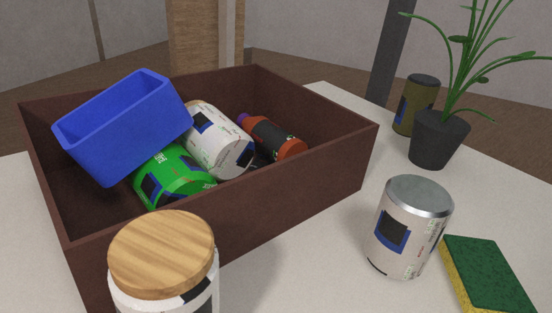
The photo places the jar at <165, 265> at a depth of 204 mm.
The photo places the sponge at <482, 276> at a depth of 377 mm.
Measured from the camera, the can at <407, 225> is 347 mm away.
